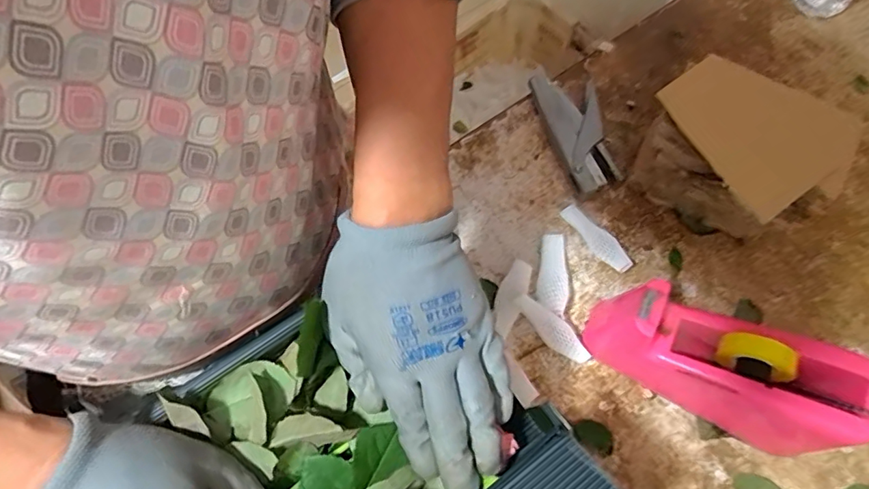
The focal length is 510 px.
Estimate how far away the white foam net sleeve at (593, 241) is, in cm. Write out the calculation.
Edge pixels: (565, 207), (628, 270)
Actual span: about 8.9 cm
Span in the image = sqrt((628 - 565)^2 + (270 - 207)^2) = 89 px
Depth = focal length * actual span / span in the image = 510 * 8.9 / 89 = 51.0 cm
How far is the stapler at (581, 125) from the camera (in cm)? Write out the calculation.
Edge pixels: (544, 72), (582, 196)
Actual span: about 14.1 cm
Span in the image = sqrt((582 - 544)^2 + (196 - 72)^2) = 130 px
Depth = focal length * actual span / span in the image = 510 * 14.1 / 130 = 55.3 cm
